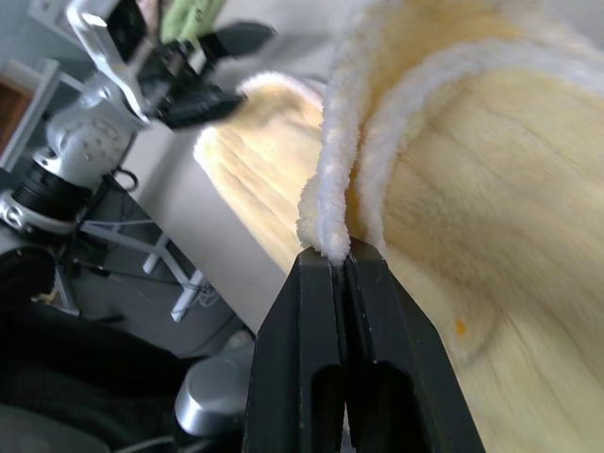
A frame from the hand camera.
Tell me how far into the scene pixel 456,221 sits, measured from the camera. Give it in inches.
approx. 4.5 in
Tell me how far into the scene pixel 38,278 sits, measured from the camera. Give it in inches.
approx. 14.1 in
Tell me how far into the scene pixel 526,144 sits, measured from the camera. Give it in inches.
approx. 4.4 in
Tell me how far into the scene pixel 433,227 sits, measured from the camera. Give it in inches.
approx. 4.6 in
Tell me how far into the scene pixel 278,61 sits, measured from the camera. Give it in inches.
approx. 13.2 in
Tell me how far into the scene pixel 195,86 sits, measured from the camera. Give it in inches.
approx. 12.2 in
